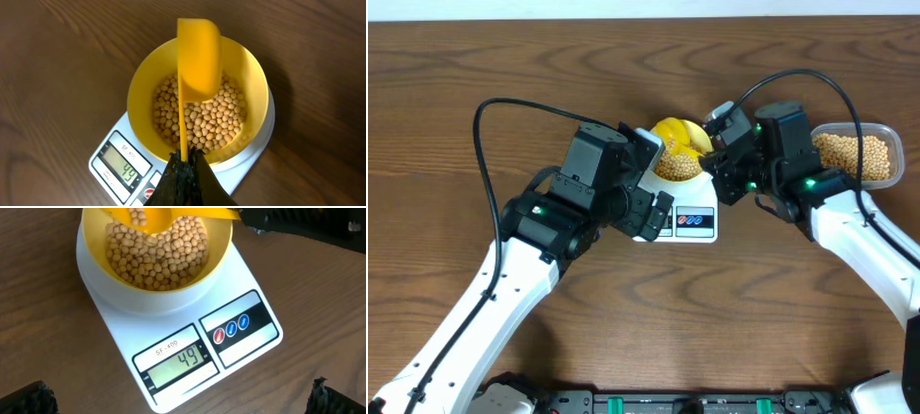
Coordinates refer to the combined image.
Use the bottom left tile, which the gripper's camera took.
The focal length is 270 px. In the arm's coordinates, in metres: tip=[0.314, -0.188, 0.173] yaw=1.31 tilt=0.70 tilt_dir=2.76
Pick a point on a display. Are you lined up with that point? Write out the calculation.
Display: at (180, 358)
Going straight down, the gripper lands at: (164, 383)
Gap right in the image: about 0.014 m
Gap up in the image: about 0.024 m
Image right, in the arm's axes = (cos(yaw), sin(yaw)) = (cos(1.31), sin(1.31)) = (0.258, 0.966)
Image up, in the arm's axes = (-sin(yaw), cos(yaw)) = (-0.966, 0.258)
Move = gap right * image right + gap up * image up = 0.014 * (0.258, 0.966) + 0.024 * (-0.966, 0.258) = (-0.020, 0.020) m
Target = tip + move = (0.314, -0.188) + (-0.020, 0.020) = (0.294, -0.168) m
Distance to move = sqrt((-0.020)^2 + 0.020^2) = 0.028 m
Lined up (within 0.02 m)? 0.028 >= 0.02, so no
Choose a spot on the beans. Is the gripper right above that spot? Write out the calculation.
Beans: at (160, 251)
Going straight down, the gripper lands at: (164, 383)
Gap right in the image: about -0.008 m
Gap up in the image: about 0.114 m
Image right, in the arm's axes = (cos(yaw), sin(yaw)) = (cos(1.31), sin(1.31)) = (0.258, 0.966)
Image up, in the arm's axes = (-sin(yaw), cos(yaw)) = (-0.966, 0.258)
Move = gap right * image right + gap up * image up = -0.008 * (0.258, 0.966) + 0.114 * (-0.966, 0.258) = (-0.112, 0.022) m
Target = tip + move = (0.314, -0.188) + (-0.112, 0.022) = (0.202, -0.166) m
Distance to move = sqrt((-0.112)^2 + 0.022^2) = 0.114 m
Lined up (within 0.02 m)? 0.114 >= 0.02, so no
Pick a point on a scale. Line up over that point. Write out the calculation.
Scale: at (163, 318)
Going straight down, the gripper lands at: (164, 383)
Gap right in the image: about -0.002 m
Gap up in the image: about 0.059 m
Image right, in the arm's axes = (cos(yaw), sin(yaw)) = (cos(1.31), sin(1.31)) = (0.258, 0.966)
Image up, in the arm's axes = (-sin(yaw), cos(yaw)) = (-0.966, 0.258)
Move = gap right * image right + gap up * image up = -0.002 * (0.258, 0.966) + 0.059 * (-0.966, 0.258) = (-0.058, 0.013) m
Target = tip + move = (0.314, -0.188) + (-0.058, 0.013) = (0.256, -0.175) m
Distance to move = sqrt((-0.058)^2 + 0.013^2) = 0.059 m
Lined up before moving (within 0.02 m)? 0.059 >= 0.02, so no
